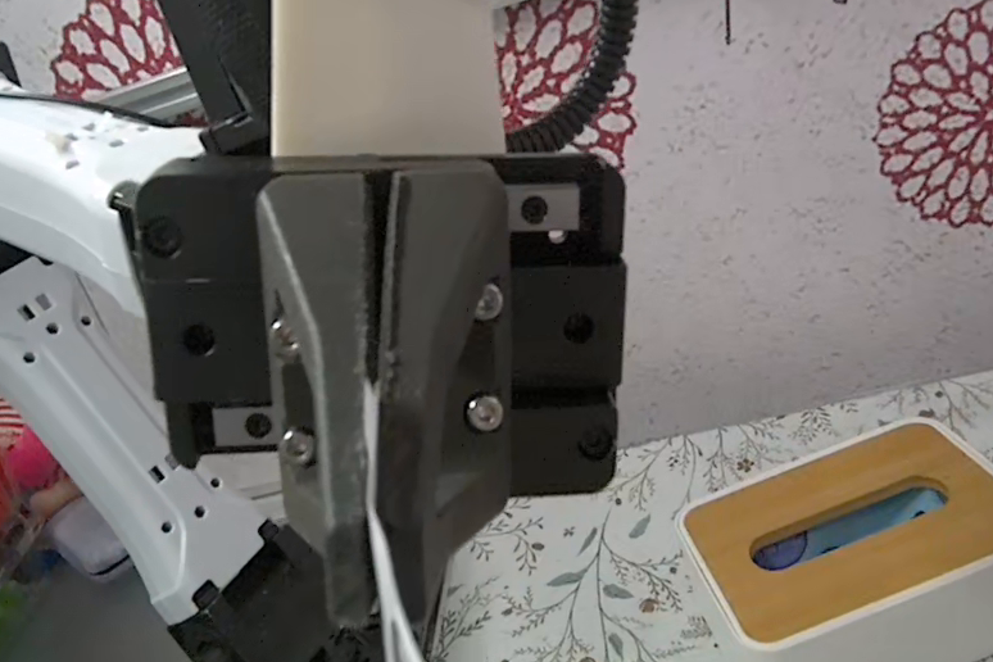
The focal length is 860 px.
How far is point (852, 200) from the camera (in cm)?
70.5
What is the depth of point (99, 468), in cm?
45.2
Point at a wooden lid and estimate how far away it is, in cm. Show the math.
Pixel: (781, 603)
Edges: (715, 583), (991, 470)
Span in pixels = √((991 - 715)² + (583 - 470)²) = 298 px
Physical span ≈ 17.1 cm
Distance = focal length × physical span / span in pixels = 860 × 17.1 / 298 = 49.3 cm
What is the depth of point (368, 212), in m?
0.155
